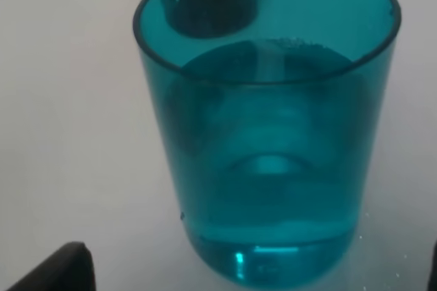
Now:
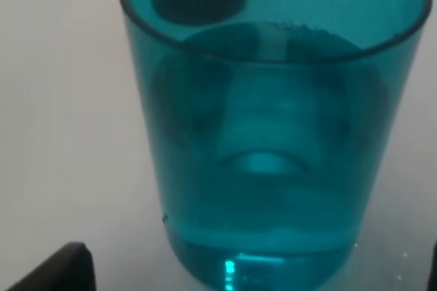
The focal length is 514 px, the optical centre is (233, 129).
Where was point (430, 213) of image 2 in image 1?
[431, 209]
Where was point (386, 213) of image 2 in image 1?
[389, 209]
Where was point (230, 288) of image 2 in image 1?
[242, 277]
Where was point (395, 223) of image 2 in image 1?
[396, 219]
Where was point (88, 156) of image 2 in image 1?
[113, 160]
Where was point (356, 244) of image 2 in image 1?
[359, 238]
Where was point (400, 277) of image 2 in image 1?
[400, 268]
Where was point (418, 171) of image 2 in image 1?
[421, 169]
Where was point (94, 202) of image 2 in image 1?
[119, 202]
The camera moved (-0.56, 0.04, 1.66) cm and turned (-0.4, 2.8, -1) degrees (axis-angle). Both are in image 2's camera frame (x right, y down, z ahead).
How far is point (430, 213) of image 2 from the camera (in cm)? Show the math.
Match in image 1: (431, 209)
Lens distortion: small
Corrected for the turn = (431, 209) rotated by (0.4, -2.8, 1) degrees = (401, 207)
Parallax in x = 401 - 430 = -29 px
Pixels from centre = 401 - 233 = 168 px
Depth = (focal length · move right - pixels from centre · move ahead) / parallax = (514 · (-0.56) - 168 · 1.66) / (-29) = (-287.84 - 278.88) / (-29) = -566.72 / (-29) = 19.5 cm
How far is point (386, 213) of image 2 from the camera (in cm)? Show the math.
Match in image 1: (389, 209)
Lens distortion: small
Corrected for the turn = (389, 209) rotated by (0.4, -2.8, 1) degrees = (360, 207)
Parallax in x = 360 - 386 = -26 px
Pixels from centre = 360 - 233 = 127 px
Depth = (focal length · move right - pixels from centre · move ahead) / parallax = (514 · (-0.56) - 127 · 1.66) / (-26) = (-287.84 - 210.82) / (-26) = -498.66 / (-26) = 19.2 cm
